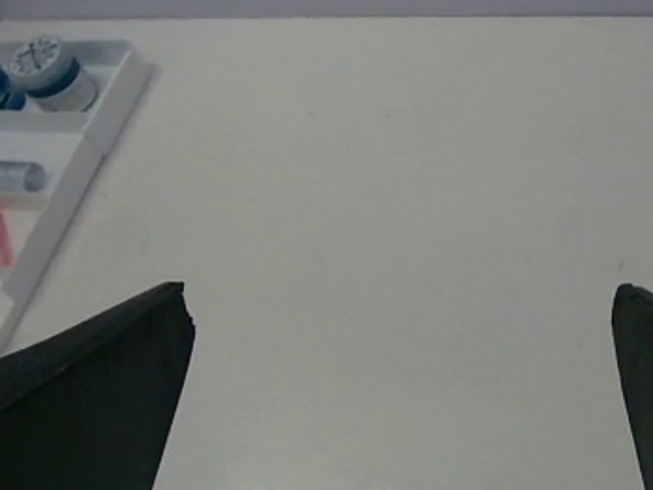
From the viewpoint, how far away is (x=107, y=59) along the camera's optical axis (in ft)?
2.88

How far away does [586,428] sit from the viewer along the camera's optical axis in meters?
0.51

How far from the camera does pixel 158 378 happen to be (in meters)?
0.14

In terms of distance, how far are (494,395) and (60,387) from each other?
480 mm

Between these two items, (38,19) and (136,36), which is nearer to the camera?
(136,36)

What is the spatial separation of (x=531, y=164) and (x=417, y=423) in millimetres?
254

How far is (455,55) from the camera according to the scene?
748 millimetres

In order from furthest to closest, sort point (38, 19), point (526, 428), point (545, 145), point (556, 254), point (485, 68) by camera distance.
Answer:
point (38, 19), point (485, 68), point (545, 145), point (556, 254), point (526, 428)

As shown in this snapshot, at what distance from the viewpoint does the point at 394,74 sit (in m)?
0.76

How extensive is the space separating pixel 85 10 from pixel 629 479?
823 millimetres

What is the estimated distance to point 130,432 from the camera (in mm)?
127

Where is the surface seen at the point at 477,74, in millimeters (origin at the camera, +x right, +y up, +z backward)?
(153, 173, -725)

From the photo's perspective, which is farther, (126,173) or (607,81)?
(126,173)

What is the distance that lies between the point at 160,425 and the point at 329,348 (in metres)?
0.47

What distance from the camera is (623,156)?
62.3cm

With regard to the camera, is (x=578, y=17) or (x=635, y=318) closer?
(x=635, y=318)

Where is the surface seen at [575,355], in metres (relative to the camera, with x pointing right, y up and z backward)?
(0.189, -0.084, -0.544)

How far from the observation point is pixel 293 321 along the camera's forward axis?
2.078 ft

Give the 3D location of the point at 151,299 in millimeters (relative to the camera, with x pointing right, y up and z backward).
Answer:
(-31, -10, -139)

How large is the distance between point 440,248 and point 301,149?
0.622 feet

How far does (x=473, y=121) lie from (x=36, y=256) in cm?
43.3

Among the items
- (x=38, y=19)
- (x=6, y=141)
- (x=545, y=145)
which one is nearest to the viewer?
(x=545, y=145)

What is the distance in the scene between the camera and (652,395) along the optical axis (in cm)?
11.7
